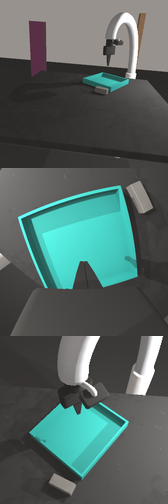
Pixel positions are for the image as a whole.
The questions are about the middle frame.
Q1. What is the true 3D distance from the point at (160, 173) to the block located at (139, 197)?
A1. Around 14.9 cm.

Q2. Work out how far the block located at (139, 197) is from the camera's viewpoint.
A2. 23.1 cm from the camera.

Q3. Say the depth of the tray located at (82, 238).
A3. 28.4 cm from the camera.

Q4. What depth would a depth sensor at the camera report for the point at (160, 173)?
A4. Around 23.6 cm.

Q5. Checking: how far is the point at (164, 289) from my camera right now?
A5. It's 34.9 cm away.

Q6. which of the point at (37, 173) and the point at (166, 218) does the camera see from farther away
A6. It would be the point at (166, 218).

